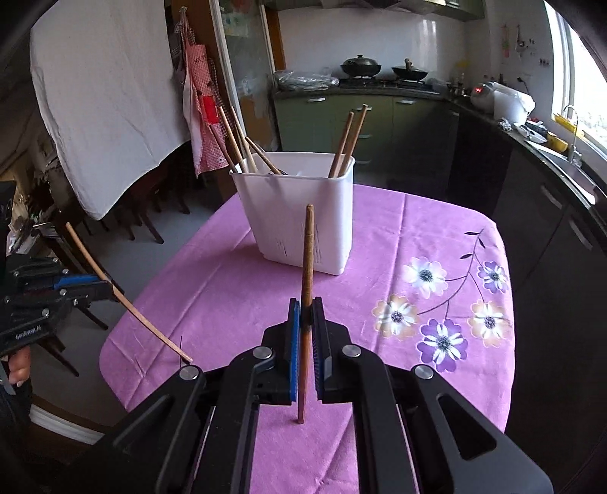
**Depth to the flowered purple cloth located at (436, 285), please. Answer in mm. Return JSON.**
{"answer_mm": 299}

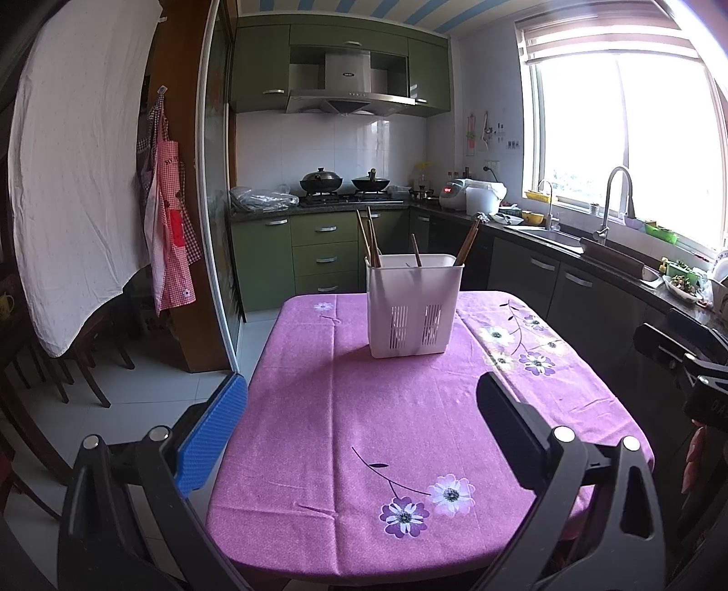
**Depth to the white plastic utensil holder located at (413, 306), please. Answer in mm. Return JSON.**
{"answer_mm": 422}

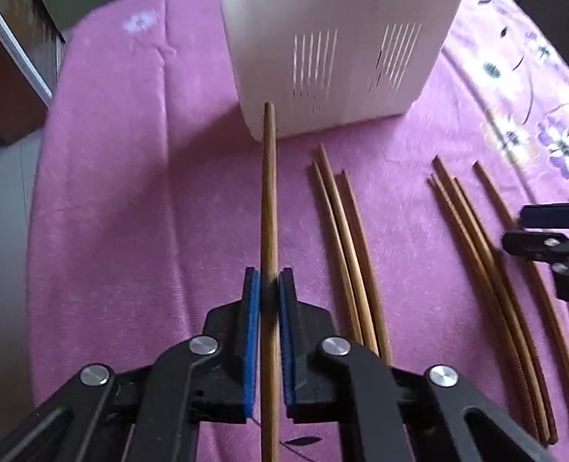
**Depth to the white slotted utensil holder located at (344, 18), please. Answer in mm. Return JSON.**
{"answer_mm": 151}

